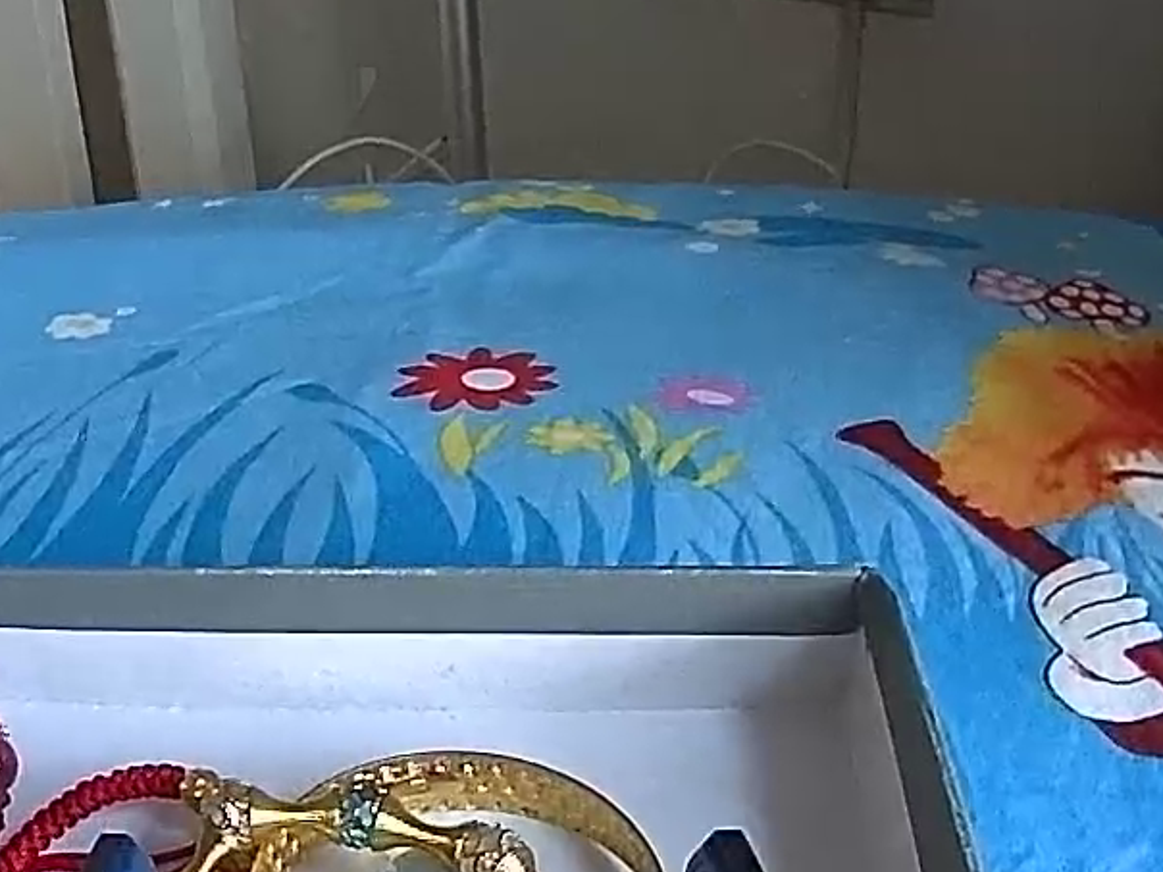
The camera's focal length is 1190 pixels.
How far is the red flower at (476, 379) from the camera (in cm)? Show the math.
Actual size ≈ 4.3 cm
Edges: (395, 386), (554, 373)
Size in the image = √((554 - 395)² + (386 - 373)²) = 160 px
Depth = focal length · actual size / size in the image = 1190 · 4.3 / 160 = 32.0 cm
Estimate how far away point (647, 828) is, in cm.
18.7
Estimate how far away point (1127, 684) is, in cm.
20.9
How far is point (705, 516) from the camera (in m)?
0.258
